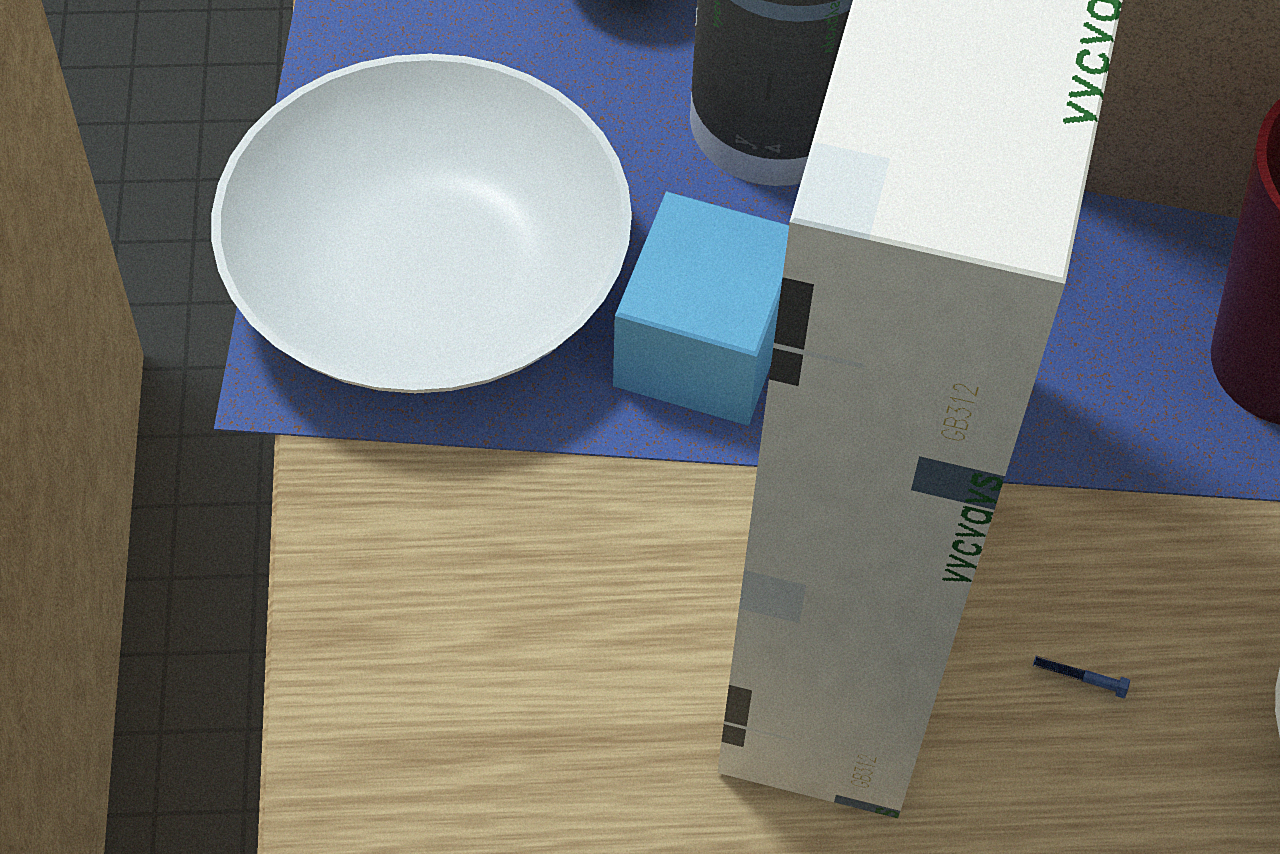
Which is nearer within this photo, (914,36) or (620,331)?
(914,36)

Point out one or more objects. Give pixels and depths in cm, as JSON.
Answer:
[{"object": "box", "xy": [903, 373], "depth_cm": 49.6}, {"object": "bowl", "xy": [421, 222], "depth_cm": 80.0}]

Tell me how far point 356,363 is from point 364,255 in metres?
0.050

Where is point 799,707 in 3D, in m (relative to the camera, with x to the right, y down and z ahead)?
(0.045, 0.079, 0.645)

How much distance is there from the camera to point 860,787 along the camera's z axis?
679 mm

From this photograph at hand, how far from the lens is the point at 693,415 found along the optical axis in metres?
0.766

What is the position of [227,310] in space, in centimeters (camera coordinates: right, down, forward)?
(-28.3, -8.0, 157.4)

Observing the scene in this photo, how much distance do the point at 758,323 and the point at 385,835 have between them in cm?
19.8

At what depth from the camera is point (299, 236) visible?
0.791 metres

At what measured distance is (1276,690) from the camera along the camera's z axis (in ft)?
2.259

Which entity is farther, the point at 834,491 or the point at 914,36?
the point at 834,491

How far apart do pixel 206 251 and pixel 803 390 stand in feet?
3.760

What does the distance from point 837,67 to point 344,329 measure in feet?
1.076

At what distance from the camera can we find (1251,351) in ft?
2.443

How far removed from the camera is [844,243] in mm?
463

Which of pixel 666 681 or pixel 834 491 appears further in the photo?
pixel 666 681

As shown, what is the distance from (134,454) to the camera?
1507 mm

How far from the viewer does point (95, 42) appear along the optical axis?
1698 mm
